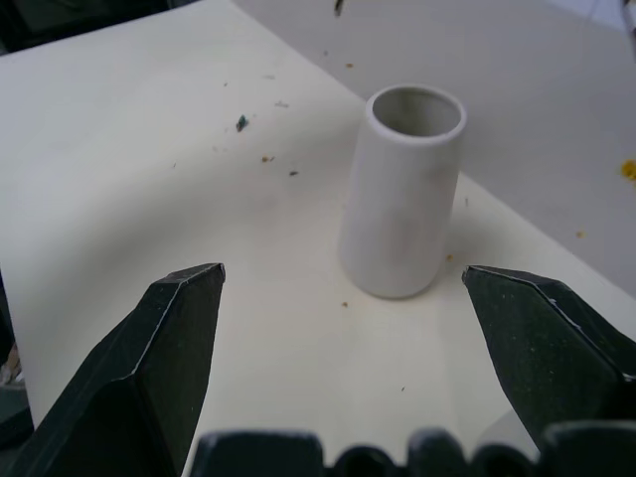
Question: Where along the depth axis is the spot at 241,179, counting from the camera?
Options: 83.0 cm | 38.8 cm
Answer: 38.8 cm

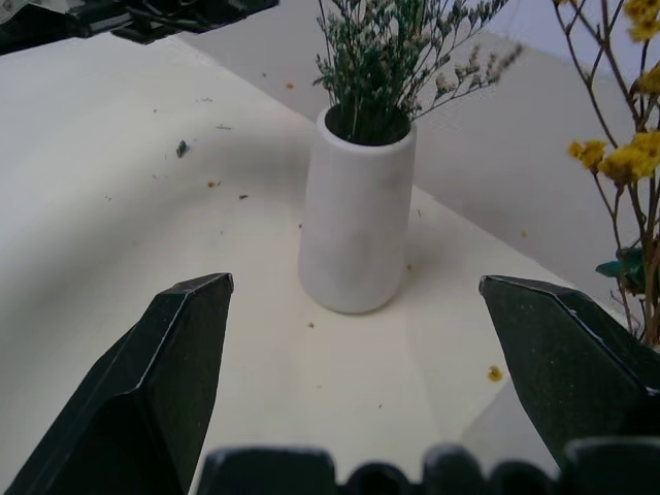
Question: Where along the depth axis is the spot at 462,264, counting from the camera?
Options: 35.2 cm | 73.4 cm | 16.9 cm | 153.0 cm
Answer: 35.2 cm

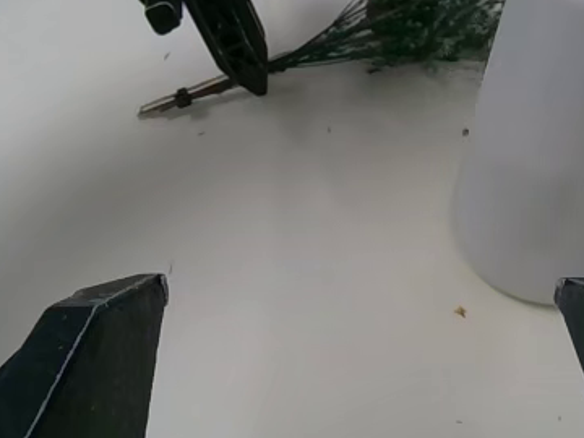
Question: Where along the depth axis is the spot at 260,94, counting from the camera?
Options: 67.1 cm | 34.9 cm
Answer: 34.9 cm

